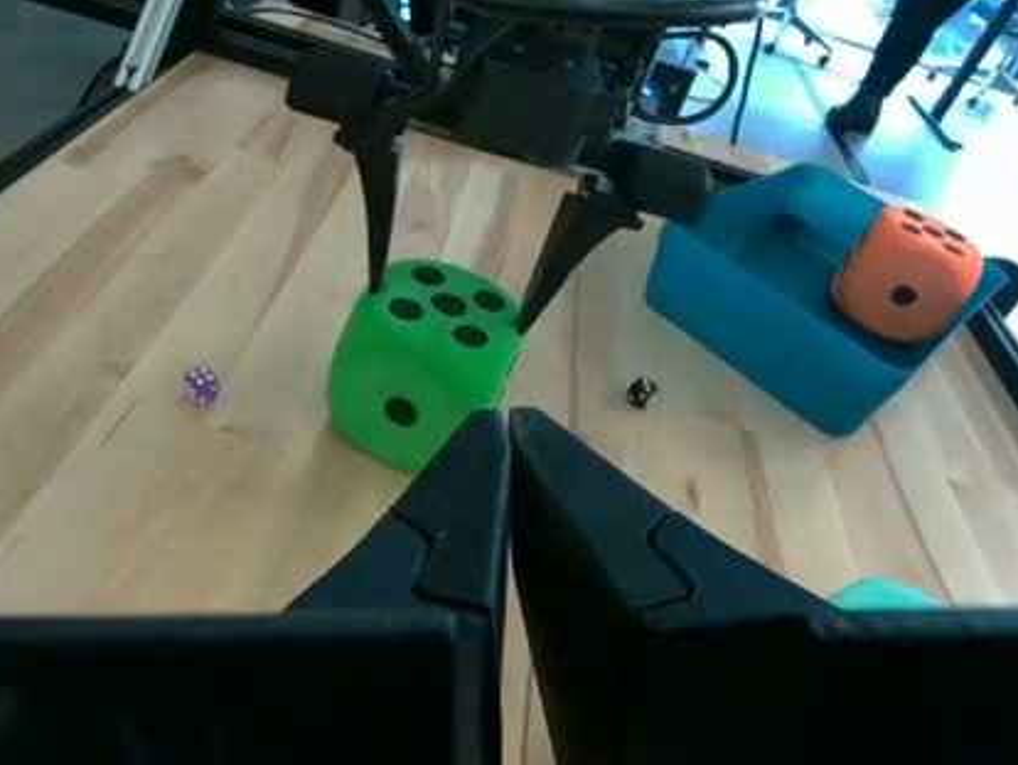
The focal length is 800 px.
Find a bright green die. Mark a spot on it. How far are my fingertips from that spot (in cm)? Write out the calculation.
Where the fingertips would meet: pixel (522, 452), depth ≈ 10.9 cm
Bright green die: pixel (431, 338), depth ≈ 36.1 cm
Ahead = object depth - fingertip depth = 36.1 - 10.9 = 25.2 cm
Right of the fingertips ≈ -1.6 cm
Down from the fingertips ≈ -0.9 cm
Distance = √(ahead² + right² + down²) = √(25.2² + (-1.6)² + (-0.9)²) = 25.3 cm
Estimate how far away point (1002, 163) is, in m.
4.127
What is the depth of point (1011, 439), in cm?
56.4
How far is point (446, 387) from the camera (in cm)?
35.4
